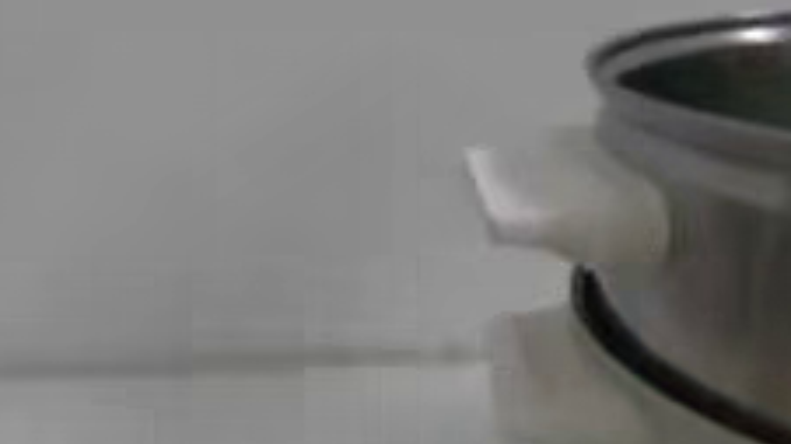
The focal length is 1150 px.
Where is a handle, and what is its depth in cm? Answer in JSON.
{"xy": [568, 201], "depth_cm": 29.3}
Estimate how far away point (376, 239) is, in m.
0.663
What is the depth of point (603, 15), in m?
0.631
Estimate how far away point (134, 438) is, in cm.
58.9
